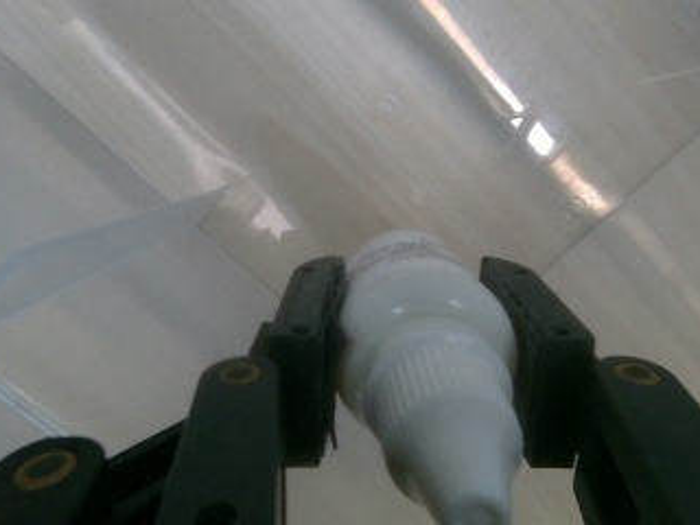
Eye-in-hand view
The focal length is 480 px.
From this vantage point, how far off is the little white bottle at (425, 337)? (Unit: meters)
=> 0.071 m
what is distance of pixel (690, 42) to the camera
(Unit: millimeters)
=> 131 mm
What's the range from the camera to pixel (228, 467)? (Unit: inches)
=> 2.1 in
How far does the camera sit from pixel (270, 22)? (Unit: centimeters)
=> 13.3 cm
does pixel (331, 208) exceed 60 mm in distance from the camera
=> Yes
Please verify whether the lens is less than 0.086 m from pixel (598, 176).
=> No
